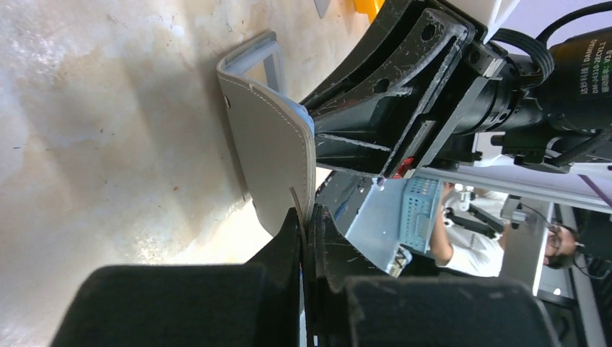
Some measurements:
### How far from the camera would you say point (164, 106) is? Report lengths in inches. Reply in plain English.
Seen from the camera, point (164, 106) lies at a depth of 5.9 inches.

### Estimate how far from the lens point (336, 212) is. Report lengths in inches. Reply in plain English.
The camera sees point (336, 212) at a depth of 15.9 inches.

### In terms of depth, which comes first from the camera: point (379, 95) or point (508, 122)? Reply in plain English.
In this photo, of point (379, 95) and point (508, 122), the one closer to the camera is point (379, 95).

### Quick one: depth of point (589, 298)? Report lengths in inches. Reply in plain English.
The photo places point (589, 298) at a depth of 147.8 inches.

